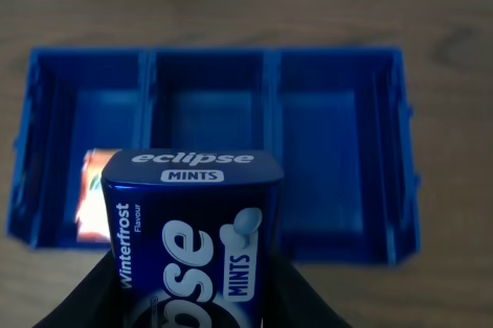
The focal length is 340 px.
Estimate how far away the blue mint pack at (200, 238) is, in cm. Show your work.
Real span ≈ 2.9 cm
Endpoints: (111, 238), (270, 238)
Apparent span = 270 - 111 = 159 px
Distance from the camera = focal length · real span / apparent span = 340 · 2.9 / 159 = 6.2 cm
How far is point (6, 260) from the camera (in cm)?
32.4
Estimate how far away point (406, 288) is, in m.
0.297
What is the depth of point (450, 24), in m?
0.349
